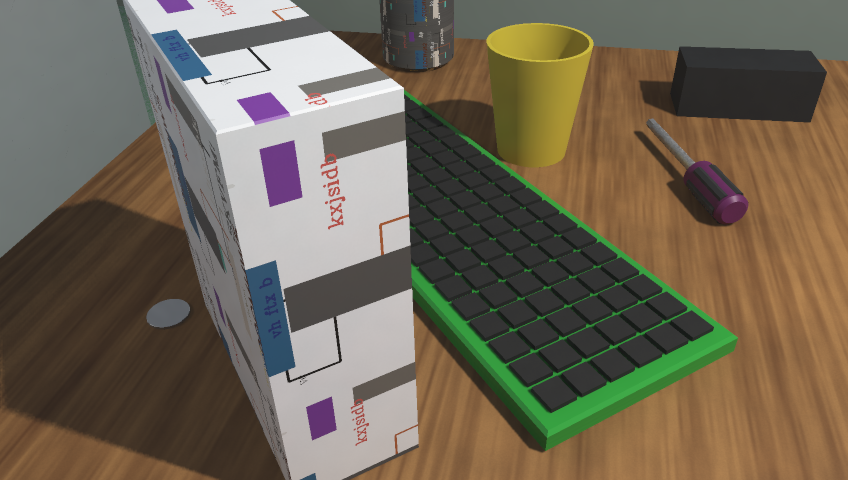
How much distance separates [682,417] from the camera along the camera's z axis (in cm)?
35.7

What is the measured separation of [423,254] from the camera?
443mm

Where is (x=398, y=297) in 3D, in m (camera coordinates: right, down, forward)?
(-0.010, 0.023, 0.284)

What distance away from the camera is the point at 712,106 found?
61.4 centimetres

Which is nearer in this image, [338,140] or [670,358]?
[338,140]

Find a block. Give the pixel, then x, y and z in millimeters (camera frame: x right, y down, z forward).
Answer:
(747, 84), at (273, -131, 598)

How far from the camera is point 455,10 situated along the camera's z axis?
2724mm

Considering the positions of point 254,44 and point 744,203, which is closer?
point 254,44

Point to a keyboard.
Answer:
(539, 291)

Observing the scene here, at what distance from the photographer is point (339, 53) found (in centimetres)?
25.7

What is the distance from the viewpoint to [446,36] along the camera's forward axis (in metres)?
0.70

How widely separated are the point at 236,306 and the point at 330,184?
3.38 inches

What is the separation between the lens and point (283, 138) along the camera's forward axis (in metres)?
0.22

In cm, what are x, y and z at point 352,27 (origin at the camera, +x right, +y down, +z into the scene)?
(-29.6, -88.0, 293.0)

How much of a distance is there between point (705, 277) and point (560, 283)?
0.330ft

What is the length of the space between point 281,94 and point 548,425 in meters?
0.20

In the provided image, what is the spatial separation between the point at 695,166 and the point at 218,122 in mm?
393

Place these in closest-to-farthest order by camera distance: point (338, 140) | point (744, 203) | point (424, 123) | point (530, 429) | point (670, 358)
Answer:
1. point (338, 140)
2. point (530, 429)
3. point (670, 358)
4. point (744, 203)
5. point (424, 123)

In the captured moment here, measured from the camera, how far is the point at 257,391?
1.058 ft
